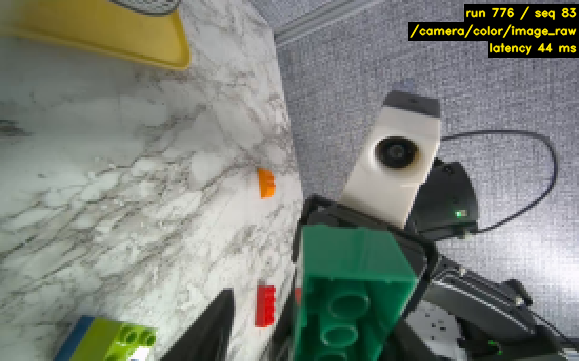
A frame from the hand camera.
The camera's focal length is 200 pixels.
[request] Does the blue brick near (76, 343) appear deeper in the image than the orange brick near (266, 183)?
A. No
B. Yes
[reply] A
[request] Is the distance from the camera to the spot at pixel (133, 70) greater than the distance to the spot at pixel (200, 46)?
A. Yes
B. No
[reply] B
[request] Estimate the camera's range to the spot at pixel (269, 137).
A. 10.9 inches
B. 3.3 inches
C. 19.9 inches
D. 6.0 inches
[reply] C
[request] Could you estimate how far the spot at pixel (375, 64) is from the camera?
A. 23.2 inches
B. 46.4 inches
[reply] A
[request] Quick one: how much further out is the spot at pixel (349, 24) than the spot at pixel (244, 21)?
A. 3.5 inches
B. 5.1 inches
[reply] B
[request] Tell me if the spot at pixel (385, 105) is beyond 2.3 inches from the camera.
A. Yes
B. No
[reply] A
